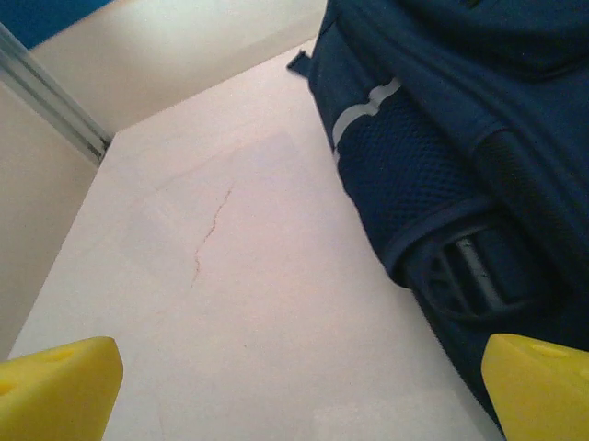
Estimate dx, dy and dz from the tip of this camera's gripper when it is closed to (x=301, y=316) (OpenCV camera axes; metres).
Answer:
(0.002, 0.020, 0.110)

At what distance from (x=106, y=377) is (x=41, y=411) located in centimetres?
2.1

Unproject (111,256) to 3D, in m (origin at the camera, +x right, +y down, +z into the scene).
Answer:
(-0.165, 0.033, 0.324)

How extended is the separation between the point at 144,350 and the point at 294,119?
0.228 meters

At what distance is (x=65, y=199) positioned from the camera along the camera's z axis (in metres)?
0.479

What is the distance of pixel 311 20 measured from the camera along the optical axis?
0.449 meters

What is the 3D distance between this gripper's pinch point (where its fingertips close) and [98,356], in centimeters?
4.9

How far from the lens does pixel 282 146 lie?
317mm

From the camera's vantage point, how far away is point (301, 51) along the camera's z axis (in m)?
0.412

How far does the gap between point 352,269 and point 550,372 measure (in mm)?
139

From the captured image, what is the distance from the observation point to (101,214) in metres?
0.382

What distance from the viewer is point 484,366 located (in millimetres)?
94

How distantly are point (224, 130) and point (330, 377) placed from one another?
0.929 feet

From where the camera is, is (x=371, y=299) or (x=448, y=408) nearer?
(x=448, y=408)

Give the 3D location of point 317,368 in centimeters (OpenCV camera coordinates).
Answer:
(1.1, 7.5, 18.1)

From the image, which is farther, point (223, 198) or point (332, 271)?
point (223, 198)

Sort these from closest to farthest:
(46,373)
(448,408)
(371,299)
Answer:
(46,373) < (448,408) < (371,299)

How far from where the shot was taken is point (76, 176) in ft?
1.669

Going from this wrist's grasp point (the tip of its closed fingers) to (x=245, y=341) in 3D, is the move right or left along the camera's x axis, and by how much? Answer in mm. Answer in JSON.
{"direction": "left", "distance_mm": 30}

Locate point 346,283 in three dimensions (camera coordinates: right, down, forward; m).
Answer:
(0.029, 0.036, 0.204)

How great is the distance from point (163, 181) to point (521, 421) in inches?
13.97

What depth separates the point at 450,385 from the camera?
15.2 cm

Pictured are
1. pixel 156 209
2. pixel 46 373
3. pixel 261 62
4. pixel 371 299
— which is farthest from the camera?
pixel 261 62

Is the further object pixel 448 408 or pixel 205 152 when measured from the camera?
pixel 205 152

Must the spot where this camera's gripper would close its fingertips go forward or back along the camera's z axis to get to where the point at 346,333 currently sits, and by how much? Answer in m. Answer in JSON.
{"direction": "forward", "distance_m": 0.092}

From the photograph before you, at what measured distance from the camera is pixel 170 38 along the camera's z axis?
18.05 inches

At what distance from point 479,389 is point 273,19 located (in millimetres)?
454
